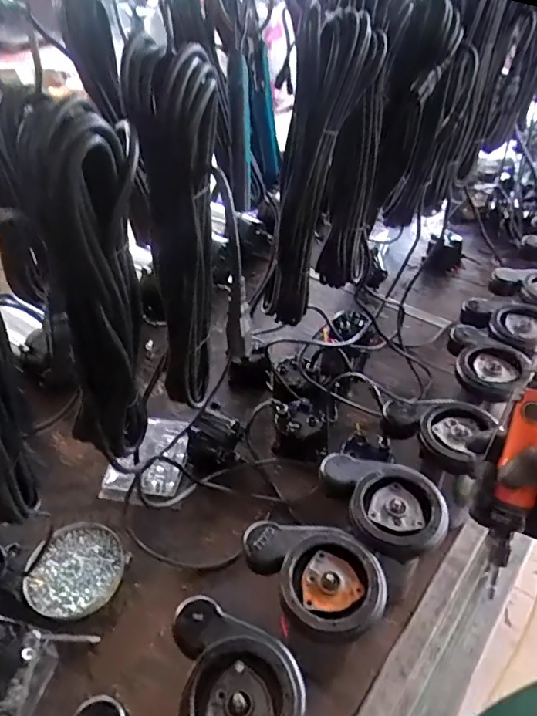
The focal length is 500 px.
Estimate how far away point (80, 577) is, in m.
0.757
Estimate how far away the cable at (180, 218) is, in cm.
44.3
